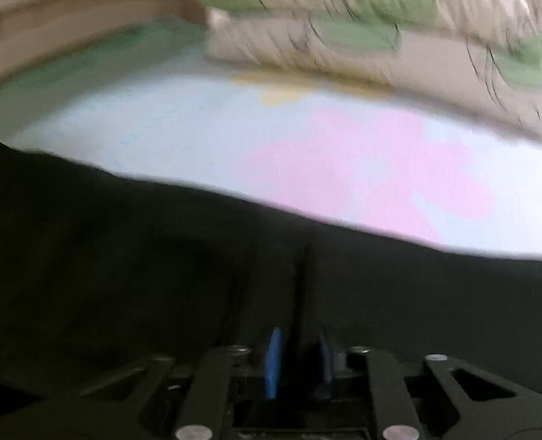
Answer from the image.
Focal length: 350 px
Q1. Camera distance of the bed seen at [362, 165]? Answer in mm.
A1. That's 318 millimetres.

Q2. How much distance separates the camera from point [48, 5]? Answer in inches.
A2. About 22.8 inches.

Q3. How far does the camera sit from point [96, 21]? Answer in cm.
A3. About 70.9 centimetres.

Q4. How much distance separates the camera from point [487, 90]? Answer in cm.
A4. That's 41.3 centimetres.

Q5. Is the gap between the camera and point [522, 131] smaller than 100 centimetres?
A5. yes

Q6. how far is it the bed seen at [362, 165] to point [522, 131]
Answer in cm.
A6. Around 33.2 centimetres.

